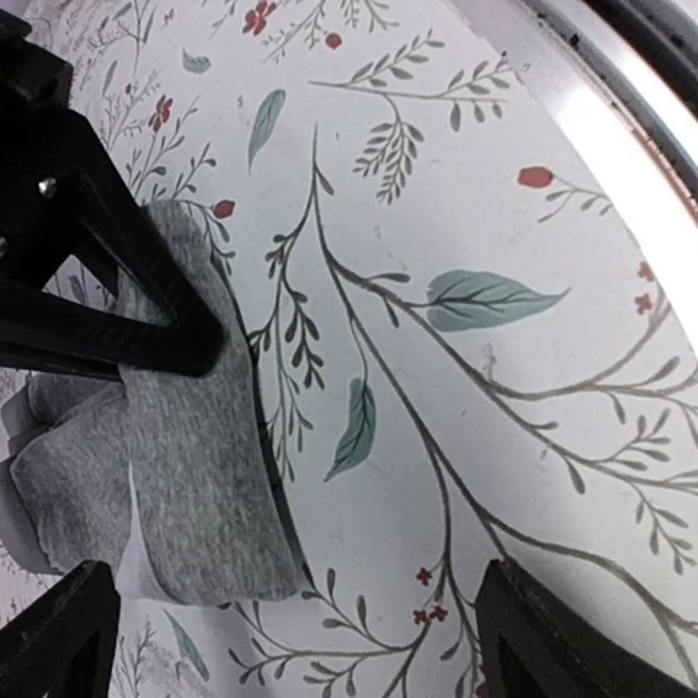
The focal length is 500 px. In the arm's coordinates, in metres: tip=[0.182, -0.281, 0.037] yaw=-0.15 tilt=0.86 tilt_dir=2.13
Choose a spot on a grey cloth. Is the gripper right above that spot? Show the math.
Grey cloth: at (170, 439)
Spot straight below the gripper: (372, 559)
Gap right in the picture ≈ -0.038 m
Gap up in the picture ≈ 0.032 m
Picture right, in the arm's axes = (cos(yaw), sin(yaw)) = (cos(-0.15), sin(-0.15)) = (0.989, -0.149)
Picture up, in the arm's axes = (-sin(yaw), cos(yaw)) = (0.149, 0.989)
Move = gap right · picture right + gap up · picture up = -0.038 · (0.989, -0.149) + 0.032 · (0.149, 0.989) = (-0.033, 0.037) m
Target = tip + move = (0.182, -0.281) + (-0.033, 0.037) = (0.149, -0.244) m
Length of the move = √((-0.033)² + 0.037²) = 0.050 m
Lined up (within 0.02 m)? 0.050 ≥ 0.02, so no
